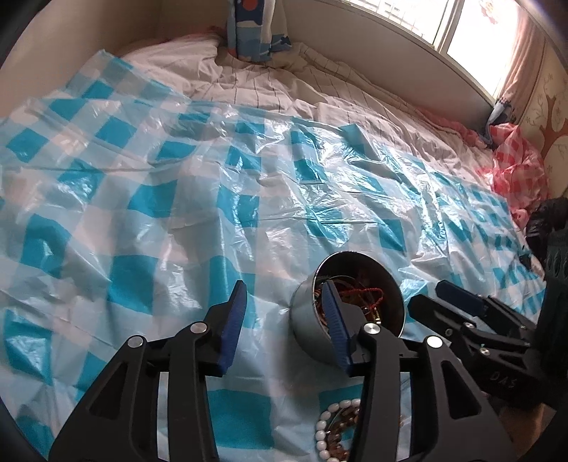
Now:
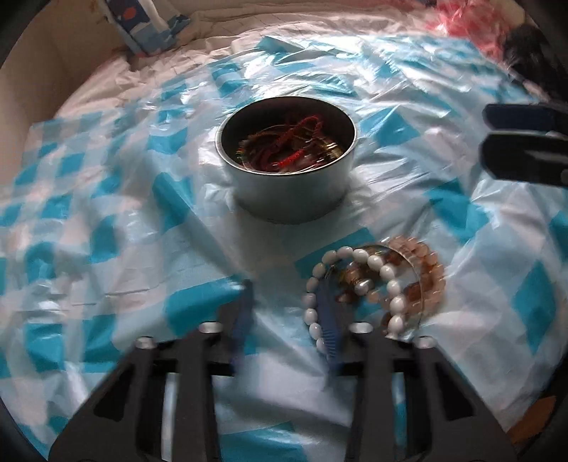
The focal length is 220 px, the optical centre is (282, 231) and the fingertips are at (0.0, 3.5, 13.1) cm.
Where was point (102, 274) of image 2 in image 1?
[126, 320]
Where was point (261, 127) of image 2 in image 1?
[338, 272]
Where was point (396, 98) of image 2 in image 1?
[431, 270]
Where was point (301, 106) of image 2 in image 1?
[372, 269]
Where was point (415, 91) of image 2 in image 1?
[448, 272]
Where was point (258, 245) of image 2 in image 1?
[298, 373]
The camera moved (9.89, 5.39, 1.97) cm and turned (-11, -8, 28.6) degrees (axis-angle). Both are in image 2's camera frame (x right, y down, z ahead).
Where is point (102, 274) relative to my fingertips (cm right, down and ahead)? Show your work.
Same point in image 1: (126, 320)
Lens distortion: too large to triangulate
Depth ≈ 14.5 cm
Right of the camera ≈ -16.1 cm
Down from the camera ≈ 3.8 cm
Offset = (right, down, depth) - fingertips = (-16.1, 3.8, 14.5) - (0.0, 3.5, 13.1) = (-16.1, 0.3, 1.4) cm
Would closing now pinch that exact spot? no
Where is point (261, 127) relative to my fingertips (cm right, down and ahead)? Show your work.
Same point in image 1: (338, 272)
Lens distortion: small
With the camera's turn undone = (338, 272) rotated by (11, 8, -28.6) degrees = (374, 191)
Parallax in x = 374 - 261 = 113 px
Pixels from centre = 374 - 282 = 92 px
Depth = (focal length · move right - pixels from centre · move ahead) / parallax = (220 · 9.89 - 92 · 1.97) / 113 = (2175.8 - 181.24) / 113 = 1994.56 / 113 = 17.7 cm
Right of the camera ≈ -1.8 cm
Down from the camera ≈ -9.1 cm
Offset = (right, down, depth) - fingertips = (-1.8, -9.1, 17.7) - (0.0, 3.5, 13.1) = (-1.8, -12.6, 4.6) cm
Would closing now pinch that exact spot? no
